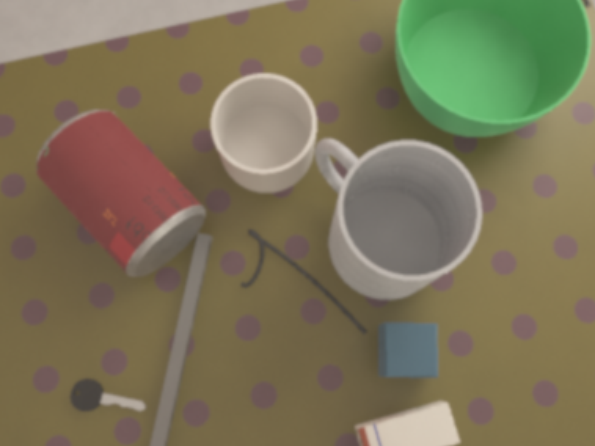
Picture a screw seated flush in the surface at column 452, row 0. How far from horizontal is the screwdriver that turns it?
18°
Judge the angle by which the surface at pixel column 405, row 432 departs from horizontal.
0°
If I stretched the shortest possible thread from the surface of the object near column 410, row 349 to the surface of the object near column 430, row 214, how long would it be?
0.8 inches
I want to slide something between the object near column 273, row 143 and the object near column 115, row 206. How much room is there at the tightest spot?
1.4 inches
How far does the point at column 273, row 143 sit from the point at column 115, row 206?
5.7 inches
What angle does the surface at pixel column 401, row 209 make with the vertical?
90°
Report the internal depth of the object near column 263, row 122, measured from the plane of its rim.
2.0 inches
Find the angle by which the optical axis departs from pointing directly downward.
13°
